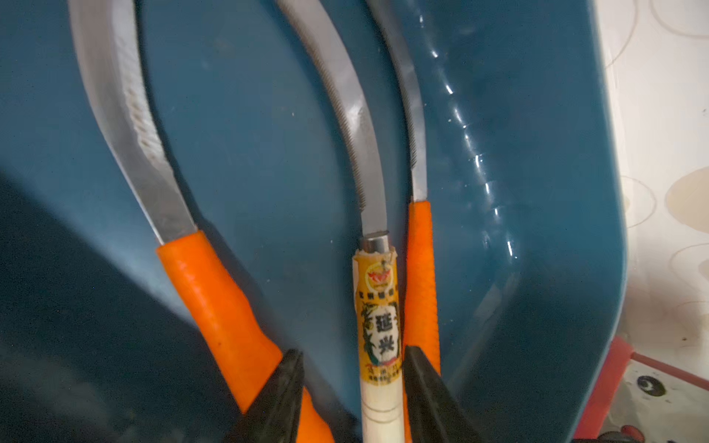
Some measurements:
Work out how far the pale wood sickle handle at x=377, y=338 is from the camera's viewpoint. In m, please. No need to be exact. Tell me briefly. -> 0.12 m, roughly.
Which is further off, the point at x=254, y=329 or the point at x=402, y=315? Answer in a sentence. -> The point at x=402, y=315 is farther.
Give the depth of the point at x=625, y=170 relative to the camera. In m, please. No need to be exact. Answer in a sentence. -> It's 0.31 m away.
